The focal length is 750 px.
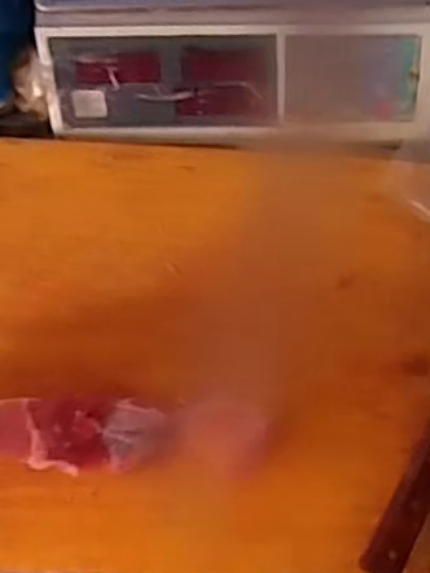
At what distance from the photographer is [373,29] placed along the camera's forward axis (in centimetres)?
59.9

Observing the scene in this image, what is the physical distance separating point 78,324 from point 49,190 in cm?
11.8

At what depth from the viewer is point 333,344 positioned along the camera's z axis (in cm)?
61.5

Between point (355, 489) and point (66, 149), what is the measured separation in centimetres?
38.0

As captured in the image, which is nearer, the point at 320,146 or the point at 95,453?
the point at 95,453

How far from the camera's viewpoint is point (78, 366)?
0.632m

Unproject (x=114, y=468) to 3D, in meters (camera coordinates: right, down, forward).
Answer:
(-0.076, 0.139, 0.581)

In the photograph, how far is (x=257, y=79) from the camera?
64.2 cm

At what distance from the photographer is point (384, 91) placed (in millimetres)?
621

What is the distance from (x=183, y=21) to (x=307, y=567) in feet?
1.464

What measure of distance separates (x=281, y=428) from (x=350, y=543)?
0.342 feet

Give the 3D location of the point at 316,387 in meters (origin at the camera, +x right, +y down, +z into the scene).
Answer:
(0.084, 0.083, 0.613)

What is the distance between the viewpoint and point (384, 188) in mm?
617

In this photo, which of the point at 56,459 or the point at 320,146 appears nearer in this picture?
the point at 56,459

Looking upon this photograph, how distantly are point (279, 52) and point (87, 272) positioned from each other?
0.799 feet

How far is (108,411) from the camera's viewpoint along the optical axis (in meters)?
0.584

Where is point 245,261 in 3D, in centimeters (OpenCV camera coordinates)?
(2.6, -2.1, 63.4)

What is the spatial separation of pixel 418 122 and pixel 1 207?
1.193 feet

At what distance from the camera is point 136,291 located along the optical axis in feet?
2.086

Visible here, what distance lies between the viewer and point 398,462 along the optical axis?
0.587 m
